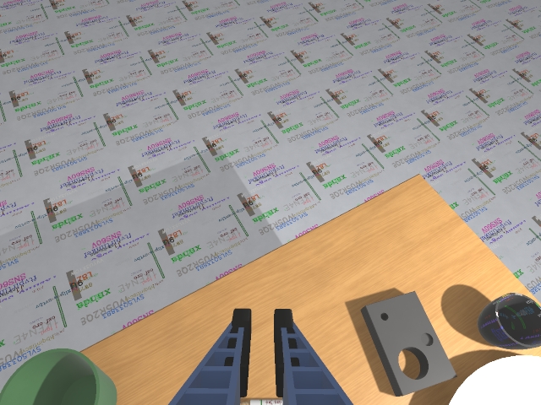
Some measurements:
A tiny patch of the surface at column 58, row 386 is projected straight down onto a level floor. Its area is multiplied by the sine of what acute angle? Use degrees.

8 degrees

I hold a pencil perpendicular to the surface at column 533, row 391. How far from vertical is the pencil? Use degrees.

33 degrees

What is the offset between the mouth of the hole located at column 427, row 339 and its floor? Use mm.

5 millimeters

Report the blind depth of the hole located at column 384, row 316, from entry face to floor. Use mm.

13 millimeters

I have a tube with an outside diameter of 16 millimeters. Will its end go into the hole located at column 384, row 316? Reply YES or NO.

NO

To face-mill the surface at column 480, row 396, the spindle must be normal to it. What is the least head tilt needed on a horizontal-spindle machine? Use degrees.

56 degrees

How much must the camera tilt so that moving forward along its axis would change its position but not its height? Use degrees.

60 degrees

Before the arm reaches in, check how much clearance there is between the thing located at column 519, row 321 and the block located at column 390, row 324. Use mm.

63 millimeters

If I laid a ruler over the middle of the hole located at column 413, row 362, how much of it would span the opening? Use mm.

36 millimeters

